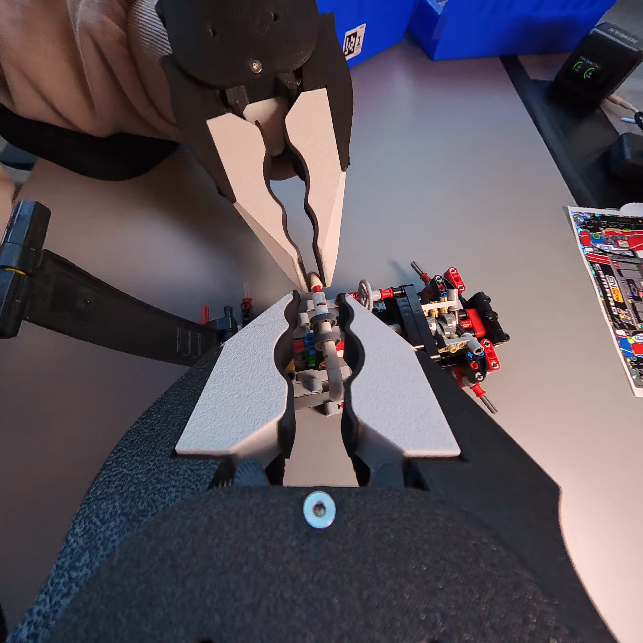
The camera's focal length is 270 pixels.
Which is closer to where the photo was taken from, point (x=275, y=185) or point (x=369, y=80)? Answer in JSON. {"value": "point (x=275, y=185)"}
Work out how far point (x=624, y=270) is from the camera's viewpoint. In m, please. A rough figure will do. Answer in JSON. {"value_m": 0.27}
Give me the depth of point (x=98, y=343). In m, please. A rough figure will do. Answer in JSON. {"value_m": 0.10}
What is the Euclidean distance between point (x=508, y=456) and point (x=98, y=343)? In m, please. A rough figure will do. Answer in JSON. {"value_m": 0.13}
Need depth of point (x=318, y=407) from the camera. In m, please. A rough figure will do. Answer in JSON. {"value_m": 0.20}
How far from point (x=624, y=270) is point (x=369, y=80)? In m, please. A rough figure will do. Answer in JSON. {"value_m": 0.38}
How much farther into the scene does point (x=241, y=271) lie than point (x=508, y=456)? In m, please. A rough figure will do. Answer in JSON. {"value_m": 0.18}
